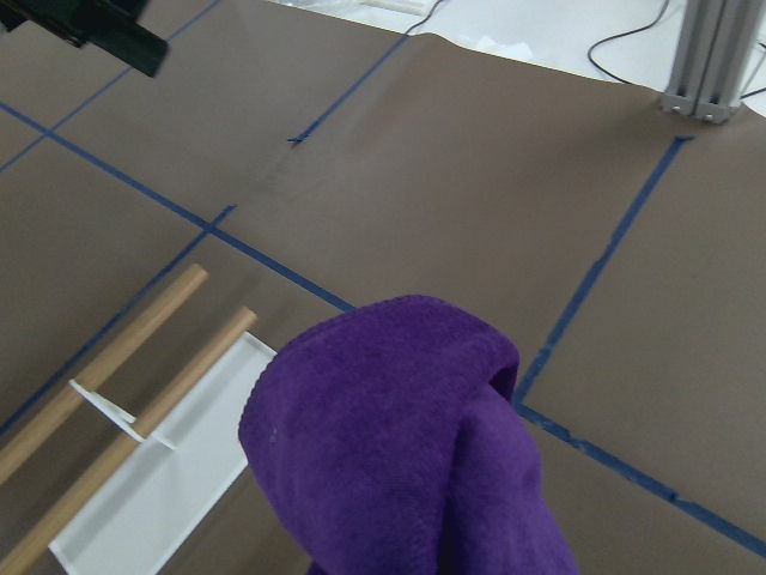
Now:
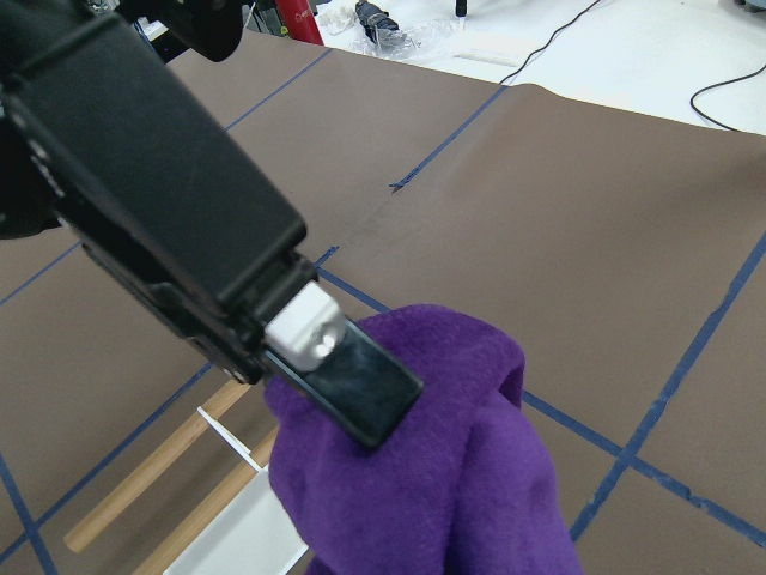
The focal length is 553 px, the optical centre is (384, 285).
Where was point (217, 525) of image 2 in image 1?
[108, 500]
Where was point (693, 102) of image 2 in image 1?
[590, 54]
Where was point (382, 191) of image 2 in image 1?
[280, 145]
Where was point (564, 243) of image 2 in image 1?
[460, 198]
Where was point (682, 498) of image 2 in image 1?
[562, 440]
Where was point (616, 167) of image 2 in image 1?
[513, 119]
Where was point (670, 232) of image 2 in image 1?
[561, 185]
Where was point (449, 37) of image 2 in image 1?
out of view
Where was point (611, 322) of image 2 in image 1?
[502, 275]
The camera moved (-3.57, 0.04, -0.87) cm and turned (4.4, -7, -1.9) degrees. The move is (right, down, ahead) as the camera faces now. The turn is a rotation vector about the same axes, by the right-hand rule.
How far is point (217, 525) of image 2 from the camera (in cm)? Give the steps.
Same point in image 1: (108, 500)
Lens distortion: small
With the camera's turn undone = (108, 500) rotated by (-4.4, 7, 1.9) degrees = (173, 529)
Disparity in x = 173 - 217 = -44 px
Pixels from centre = 173 - 384 = -211 px
Depth = (focal length × move right - pixels from centre × move ahead) / disparity = (553 × (-3.57) - (-211) × (-0.87)) / (-44) = (-1974.21 - 183.57) / (-44) = -2157.78 / (-44) = 49.0 cm
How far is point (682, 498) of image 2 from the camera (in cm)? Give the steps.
Same point in image 1: (562, 440)
Lens distortion: small
With the camera's turn undone = (562, 440) rotated by (-4.4, 7, 1.9) degrees = (639, 503)
Disparity in x = 639 - 682 = -43 px
Pixels from centre = 639 - 384 = 255 px
Depth = (focal length × move right - pixels from centre × move ahead) / disparity = (553 × (-3.57) - 255 × (-0.87)) / (-43) = (-1974.21 - (-221.85)) / (-43) = -1752.36 / (-43) = 40.8 cm
